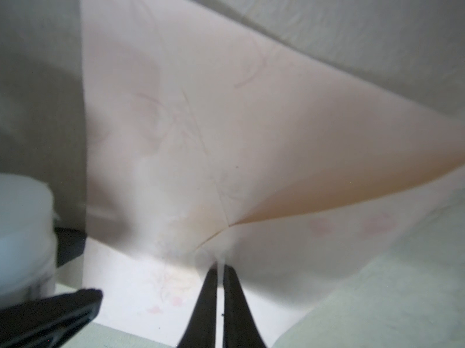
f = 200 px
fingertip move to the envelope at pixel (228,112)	0 cm to the right, then 8 cm up, then 0 cm back
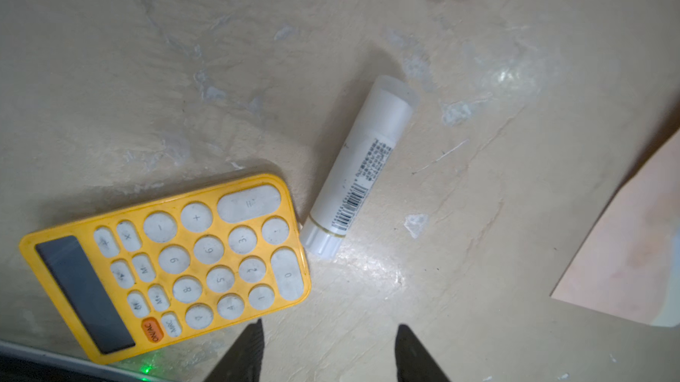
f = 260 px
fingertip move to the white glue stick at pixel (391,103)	3 cm to the right, then 7 cm up, then 7 cm forward
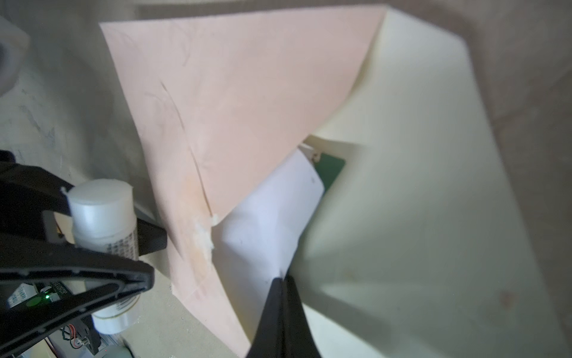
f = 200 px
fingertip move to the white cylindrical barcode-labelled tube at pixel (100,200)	8 cm to the left, then 4 cm up, then 2 cm forward
